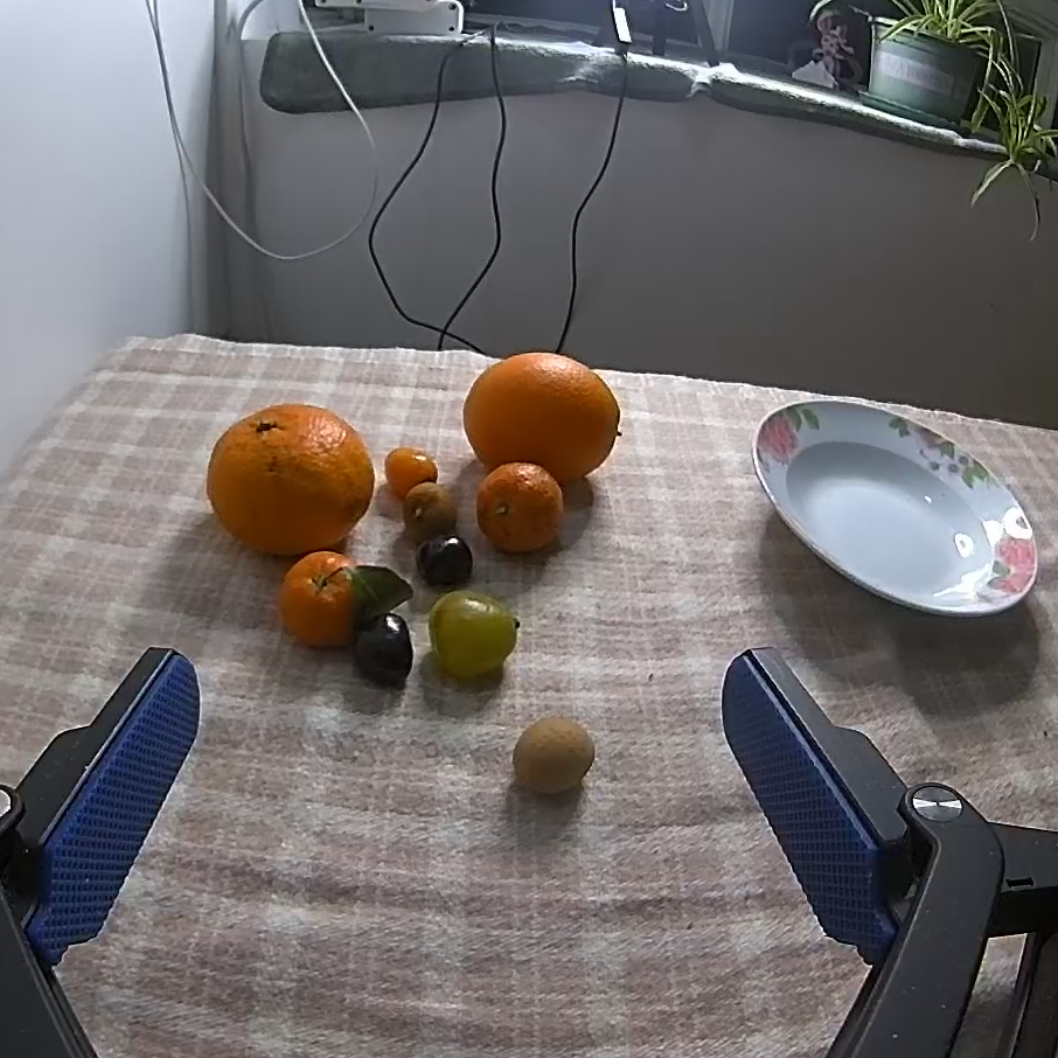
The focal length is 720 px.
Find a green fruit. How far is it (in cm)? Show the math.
Position in the image: (470, 634)
Edges: (429, 639), (519, 639)
Size in the image = 519 − 429 = 90 px
Actual size ≈ 3.4 cm
Distance = focal length × actual size / size in the image = 720 × 3.4 / 90 = 27.2 cm
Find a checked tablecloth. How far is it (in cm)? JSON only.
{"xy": [355, 906], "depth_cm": 18.9}
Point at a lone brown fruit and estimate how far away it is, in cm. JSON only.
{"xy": [551, 754], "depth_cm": 22.0}
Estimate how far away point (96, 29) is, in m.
0.39
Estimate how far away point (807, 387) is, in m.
0.78
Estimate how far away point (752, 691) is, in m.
0.10
